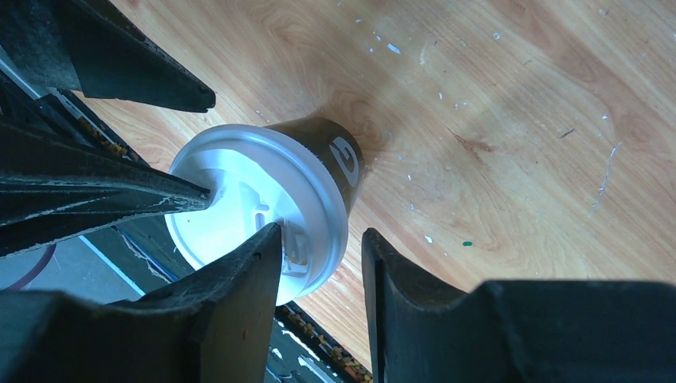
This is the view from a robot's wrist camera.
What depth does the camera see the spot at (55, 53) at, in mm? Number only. 130
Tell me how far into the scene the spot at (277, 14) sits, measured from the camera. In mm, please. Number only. 214
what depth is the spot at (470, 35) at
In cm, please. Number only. 18.2
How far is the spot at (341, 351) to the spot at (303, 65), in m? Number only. 0.265
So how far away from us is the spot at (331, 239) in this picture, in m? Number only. 0.143
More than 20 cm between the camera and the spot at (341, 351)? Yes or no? Yes
